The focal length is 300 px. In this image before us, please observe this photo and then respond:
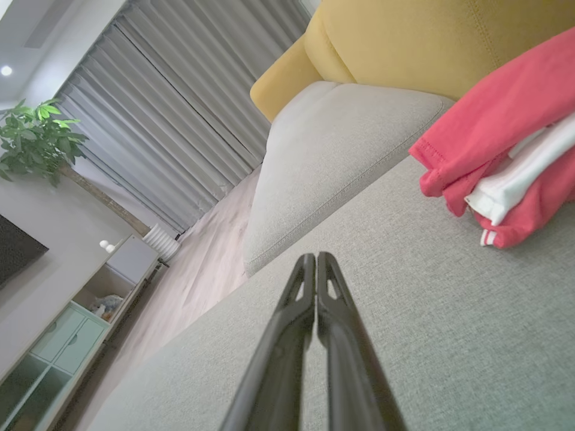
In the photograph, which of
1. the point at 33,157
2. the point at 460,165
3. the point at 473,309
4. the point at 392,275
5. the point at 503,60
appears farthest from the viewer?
the point at 33,157

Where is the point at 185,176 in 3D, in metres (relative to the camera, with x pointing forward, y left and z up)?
(3.814, 1.249, 0.467)

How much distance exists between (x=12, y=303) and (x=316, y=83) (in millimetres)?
2657

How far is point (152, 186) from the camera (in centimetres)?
385.4

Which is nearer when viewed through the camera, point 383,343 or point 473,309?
point 473,309

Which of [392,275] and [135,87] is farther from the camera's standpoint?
[135,87]

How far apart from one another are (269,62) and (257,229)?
3.140 m

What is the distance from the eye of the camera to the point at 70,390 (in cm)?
176.7

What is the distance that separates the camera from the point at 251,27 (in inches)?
126.26

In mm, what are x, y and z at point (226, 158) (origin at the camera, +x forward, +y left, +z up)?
(3723, 727, 676)

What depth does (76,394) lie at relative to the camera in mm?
2156

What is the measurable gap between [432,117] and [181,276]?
2314mm

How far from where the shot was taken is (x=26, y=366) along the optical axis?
5.800 feet

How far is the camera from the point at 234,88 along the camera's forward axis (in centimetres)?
343.2

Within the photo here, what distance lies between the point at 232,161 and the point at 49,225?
6.228 ft

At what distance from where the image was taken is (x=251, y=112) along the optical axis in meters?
3.524

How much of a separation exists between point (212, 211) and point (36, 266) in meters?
1.711

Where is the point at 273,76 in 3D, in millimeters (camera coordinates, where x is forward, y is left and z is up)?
(2610, 113, 1165)

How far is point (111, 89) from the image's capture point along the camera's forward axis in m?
3.438

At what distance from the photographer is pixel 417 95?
611mm

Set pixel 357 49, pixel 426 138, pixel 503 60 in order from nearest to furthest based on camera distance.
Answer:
1. pixel 426 138
2. pixel 503 60
3. pixel 357 49

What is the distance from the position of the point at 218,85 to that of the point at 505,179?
3643 millimetres
